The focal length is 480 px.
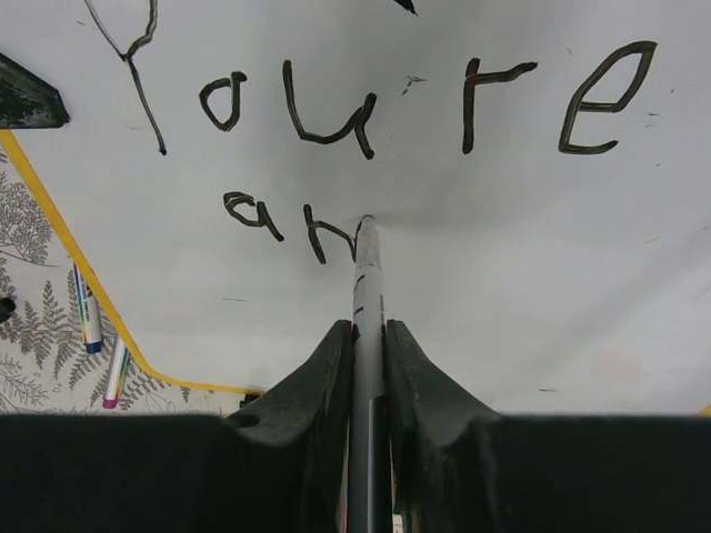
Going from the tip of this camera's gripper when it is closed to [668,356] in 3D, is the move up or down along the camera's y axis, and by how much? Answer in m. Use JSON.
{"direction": "down", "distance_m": 0.027}

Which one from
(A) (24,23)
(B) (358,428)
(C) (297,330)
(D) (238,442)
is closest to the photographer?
(D) (238,442)

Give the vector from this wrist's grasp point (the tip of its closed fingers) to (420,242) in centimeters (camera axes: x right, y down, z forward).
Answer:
(2.2, -3.0, 4.4)

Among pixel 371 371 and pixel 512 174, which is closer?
pixel 371 371

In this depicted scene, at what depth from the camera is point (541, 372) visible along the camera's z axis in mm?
266

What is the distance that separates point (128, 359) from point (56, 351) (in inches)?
2.10

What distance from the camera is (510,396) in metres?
0.291

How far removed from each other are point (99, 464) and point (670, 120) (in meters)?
0.166

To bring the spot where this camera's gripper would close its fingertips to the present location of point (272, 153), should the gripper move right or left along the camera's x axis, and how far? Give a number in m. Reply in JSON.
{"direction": "left", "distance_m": 0.033}

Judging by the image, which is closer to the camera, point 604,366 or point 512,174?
point 512,174

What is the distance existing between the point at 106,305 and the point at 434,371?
0.209m

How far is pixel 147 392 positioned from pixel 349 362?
10.98 inches

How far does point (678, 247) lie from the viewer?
7.15 inches

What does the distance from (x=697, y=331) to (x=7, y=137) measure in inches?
11.80

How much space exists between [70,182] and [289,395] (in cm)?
14.8

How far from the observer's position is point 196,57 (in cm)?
14.1

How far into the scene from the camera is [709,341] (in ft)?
0.750

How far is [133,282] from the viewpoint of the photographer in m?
0.233

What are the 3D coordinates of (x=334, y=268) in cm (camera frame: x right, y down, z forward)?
(-0.9, 0.1, 21.0)

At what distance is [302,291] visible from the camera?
0.743 ft

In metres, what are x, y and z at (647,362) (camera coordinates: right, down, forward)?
(0.156, 0.051, 0.249)

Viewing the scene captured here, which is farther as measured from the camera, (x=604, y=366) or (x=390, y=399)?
(x=604, y=366)

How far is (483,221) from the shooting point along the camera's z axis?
0.593 feet

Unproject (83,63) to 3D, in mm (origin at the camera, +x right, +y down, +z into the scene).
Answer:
(-81, -61, 146)

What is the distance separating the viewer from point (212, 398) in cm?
33.9

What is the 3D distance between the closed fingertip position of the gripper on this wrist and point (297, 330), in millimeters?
111

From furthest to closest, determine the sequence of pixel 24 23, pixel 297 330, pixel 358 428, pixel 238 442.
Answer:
pixel 297 330 → pixel 24 23 → pixel 358 428 → pixel 238 442
